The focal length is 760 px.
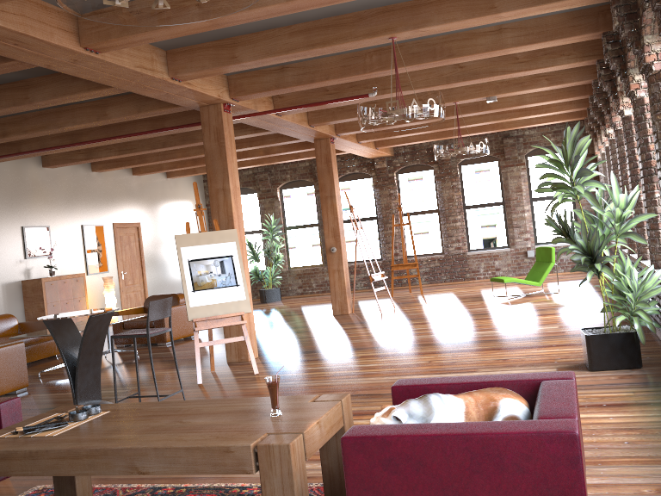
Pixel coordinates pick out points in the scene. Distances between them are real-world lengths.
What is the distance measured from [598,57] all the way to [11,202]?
30.1ft

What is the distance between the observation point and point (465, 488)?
2768 millimetres

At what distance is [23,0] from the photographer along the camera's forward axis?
5527mm

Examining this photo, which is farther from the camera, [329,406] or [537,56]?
[537,56]

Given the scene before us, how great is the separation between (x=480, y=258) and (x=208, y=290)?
10311mm

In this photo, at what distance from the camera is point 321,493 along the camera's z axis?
13.2 ft

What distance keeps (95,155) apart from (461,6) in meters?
8.09

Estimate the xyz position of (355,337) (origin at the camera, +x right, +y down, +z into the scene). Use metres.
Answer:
(0.33, 1.19, 10.11)

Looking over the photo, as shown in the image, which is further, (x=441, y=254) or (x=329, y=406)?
(x=441, y=254)

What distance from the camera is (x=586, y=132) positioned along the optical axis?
14.9 meters

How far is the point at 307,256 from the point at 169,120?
831cm

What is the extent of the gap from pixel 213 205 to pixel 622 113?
501cm

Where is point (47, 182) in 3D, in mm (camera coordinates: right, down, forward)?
(-4984, -1161, 13324)

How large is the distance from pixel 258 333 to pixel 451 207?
7.21 m

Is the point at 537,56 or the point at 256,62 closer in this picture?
the point at 256,62

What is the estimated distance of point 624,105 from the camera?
353 inches

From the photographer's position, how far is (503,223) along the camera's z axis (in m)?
17.3

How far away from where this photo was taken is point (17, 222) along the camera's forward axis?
41.0ft

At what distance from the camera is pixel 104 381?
8746 millimetres

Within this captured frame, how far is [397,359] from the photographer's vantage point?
808cm

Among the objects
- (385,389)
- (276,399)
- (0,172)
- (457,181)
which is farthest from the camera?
(457,181)

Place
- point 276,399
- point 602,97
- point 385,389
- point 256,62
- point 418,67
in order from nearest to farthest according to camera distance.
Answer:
point 276,399 < point 385,389 < point 256,62 < point 418,67 < point 602,97

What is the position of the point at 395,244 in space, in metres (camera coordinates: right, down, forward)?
(1.52, -0.09, 17.87)
